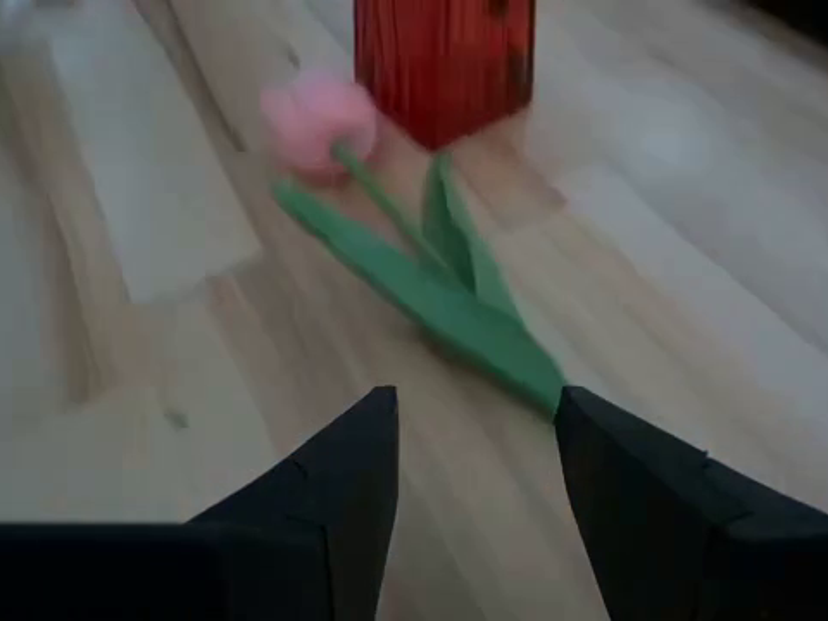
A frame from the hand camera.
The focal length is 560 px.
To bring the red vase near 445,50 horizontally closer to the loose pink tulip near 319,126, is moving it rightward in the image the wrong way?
yes
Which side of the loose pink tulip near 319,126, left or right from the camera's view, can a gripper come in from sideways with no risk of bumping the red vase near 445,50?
left
